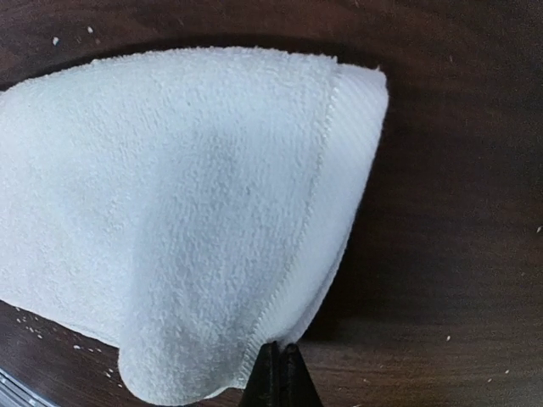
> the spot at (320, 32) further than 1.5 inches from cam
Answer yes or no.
Yes.
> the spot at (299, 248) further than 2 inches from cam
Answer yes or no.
Yes.
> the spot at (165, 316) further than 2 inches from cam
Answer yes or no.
Yes.
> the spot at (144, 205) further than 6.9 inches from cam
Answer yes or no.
No.
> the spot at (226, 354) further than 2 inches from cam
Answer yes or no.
Yes.
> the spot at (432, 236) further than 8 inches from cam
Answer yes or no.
No.
